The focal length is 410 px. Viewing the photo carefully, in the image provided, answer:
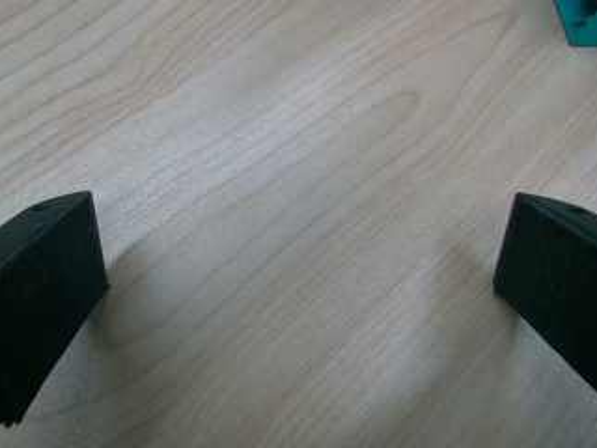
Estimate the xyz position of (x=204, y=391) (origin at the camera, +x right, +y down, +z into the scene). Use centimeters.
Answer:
(-2.0, 3.6, 8.5)

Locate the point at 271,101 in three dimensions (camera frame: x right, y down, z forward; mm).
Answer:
(-8, -34, 114)

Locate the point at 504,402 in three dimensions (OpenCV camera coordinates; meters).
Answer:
(0.044, 0.038, 0.089)

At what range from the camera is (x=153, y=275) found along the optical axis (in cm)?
9.4

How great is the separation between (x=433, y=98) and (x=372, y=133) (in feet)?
0.074

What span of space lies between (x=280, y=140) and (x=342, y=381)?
6.2 cm

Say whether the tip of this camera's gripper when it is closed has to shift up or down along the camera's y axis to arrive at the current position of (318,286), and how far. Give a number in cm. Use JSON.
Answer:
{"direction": "down", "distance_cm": 1.9}

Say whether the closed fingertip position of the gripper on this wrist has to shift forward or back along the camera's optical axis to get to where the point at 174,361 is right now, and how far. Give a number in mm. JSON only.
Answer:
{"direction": "back", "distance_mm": 21}

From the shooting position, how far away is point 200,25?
0.123 m

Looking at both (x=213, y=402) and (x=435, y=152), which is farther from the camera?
(x=435, y=152)

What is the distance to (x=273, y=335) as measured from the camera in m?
0.090

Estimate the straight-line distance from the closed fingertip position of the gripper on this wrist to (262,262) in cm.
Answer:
1.9

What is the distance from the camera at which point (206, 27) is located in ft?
0.403

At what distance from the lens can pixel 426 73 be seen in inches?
4.76

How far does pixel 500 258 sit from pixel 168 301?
7.5 cm

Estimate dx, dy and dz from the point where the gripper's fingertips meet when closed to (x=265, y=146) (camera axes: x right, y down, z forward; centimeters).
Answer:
(-0.7, -1.6, 0.1)

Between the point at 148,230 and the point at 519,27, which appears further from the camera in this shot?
the point at 519,27

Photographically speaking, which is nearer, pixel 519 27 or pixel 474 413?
pixel 474 413

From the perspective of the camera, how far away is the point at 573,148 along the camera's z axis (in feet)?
0.375

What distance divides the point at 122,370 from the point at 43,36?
103 millimetres

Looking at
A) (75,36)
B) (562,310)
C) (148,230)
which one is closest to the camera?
(562,310)

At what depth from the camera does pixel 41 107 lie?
10.9 centimetres

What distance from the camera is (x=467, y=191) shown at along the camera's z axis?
0.352 ft

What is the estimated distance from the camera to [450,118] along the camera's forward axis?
0.379ft

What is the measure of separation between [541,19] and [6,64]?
0.165 m

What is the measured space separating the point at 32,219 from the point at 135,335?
0.121 ft

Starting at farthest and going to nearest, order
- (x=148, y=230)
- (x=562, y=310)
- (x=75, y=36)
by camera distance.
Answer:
(x=75, y=36) > (x=148, y=230) > (x=562, y=310)
